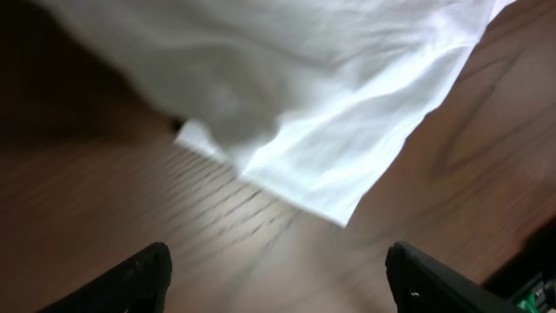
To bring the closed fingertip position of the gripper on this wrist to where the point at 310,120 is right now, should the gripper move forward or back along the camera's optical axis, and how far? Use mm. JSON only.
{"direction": "forward", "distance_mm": 48}

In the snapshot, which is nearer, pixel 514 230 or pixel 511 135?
pixel 511 135

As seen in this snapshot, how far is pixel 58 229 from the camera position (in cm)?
13.7

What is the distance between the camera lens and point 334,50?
133 mm

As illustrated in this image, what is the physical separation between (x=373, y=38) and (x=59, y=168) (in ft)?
0.529

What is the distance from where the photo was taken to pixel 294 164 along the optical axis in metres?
0.157

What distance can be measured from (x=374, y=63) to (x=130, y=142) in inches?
4.91

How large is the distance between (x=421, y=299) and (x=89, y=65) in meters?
0.154

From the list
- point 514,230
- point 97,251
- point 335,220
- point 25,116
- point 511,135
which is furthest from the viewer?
point 514,230

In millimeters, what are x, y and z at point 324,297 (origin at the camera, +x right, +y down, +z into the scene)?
(33, 105, 210)

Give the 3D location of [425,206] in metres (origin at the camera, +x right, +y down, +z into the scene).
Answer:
(0.113, 0.039, 0.219)

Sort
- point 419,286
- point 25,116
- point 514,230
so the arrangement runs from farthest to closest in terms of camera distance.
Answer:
1. point 514,230
2. point 25,116
3. point 419,286

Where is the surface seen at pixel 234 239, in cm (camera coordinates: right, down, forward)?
(-2.8, 5.0, 17.2)

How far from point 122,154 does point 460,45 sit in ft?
0.598

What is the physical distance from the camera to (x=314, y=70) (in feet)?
0.409

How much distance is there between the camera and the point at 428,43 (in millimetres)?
141

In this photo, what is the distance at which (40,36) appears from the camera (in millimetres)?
115

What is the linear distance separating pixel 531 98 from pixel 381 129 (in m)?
0.168

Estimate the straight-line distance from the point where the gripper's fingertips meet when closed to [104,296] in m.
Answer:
0.051

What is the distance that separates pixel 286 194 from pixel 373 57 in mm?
85

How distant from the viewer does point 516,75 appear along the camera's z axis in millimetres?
213

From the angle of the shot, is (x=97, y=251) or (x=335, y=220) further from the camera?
(x=335, y=220)

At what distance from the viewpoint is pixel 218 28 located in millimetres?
126

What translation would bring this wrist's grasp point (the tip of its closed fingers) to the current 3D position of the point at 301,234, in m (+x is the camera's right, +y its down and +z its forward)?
(0.014, 0.018, 0.092)

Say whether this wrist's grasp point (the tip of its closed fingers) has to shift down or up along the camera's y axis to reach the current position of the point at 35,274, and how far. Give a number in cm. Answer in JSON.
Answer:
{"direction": "down", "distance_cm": 2.5}

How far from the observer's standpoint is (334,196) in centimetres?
16.9
